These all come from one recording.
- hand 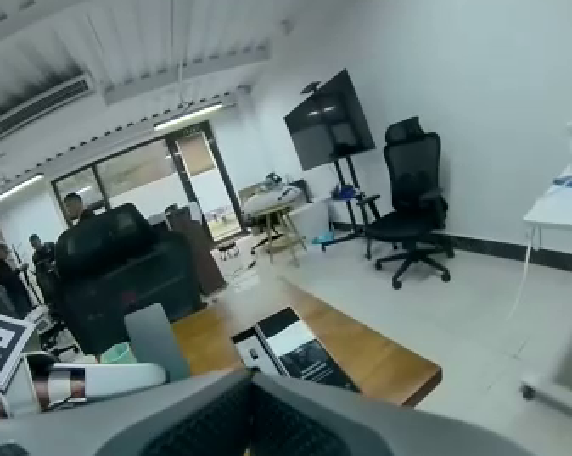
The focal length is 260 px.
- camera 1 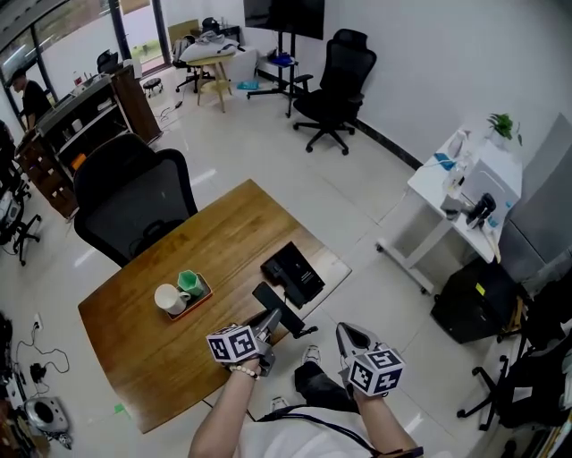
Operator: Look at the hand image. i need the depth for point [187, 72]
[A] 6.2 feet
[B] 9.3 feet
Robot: B
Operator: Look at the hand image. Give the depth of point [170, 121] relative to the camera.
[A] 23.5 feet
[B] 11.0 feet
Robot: B
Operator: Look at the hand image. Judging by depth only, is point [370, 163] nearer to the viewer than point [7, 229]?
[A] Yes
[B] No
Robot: A
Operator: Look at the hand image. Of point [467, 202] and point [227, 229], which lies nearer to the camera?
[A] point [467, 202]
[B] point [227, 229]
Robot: A
